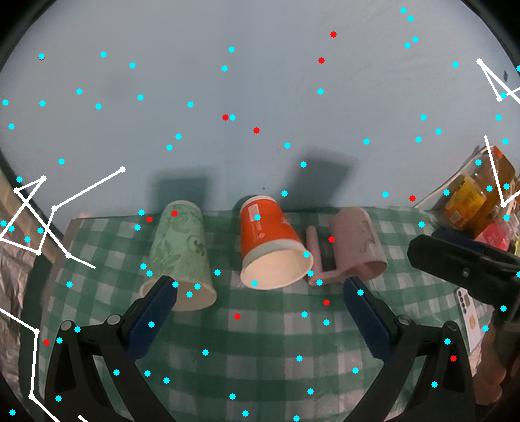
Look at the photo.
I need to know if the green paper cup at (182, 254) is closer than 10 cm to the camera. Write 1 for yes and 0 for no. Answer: 0
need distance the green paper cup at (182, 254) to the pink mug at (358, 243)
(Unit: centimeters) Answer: Approximately 20.9 cm
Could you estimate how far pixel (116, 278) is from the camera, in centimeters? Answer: Approximately 23.3 cm
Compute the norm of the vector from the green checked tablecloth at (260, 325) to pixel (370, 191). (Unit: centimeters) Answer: Approximately 29.7 cm
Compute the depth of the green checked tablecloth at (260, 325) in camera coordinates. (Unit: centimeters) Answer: Approximately 22.2 cm
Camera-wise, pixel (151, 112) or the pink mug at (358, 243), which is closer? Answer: Pixel (151, 112)
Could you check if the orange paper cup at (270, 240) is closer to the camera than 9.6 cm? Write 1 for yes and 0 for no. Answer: 0
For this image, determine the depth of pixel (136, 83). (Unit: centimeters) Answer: Approximately 15.5 cm
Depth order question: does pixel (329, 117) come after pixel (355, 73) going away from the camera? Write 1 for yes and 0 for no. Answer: 1
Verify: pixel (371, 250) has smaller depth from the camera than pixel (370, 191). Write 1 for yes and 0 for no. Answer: 1
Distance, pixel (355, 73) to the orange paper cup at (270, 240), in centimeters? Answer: Approximately 22.5 cm
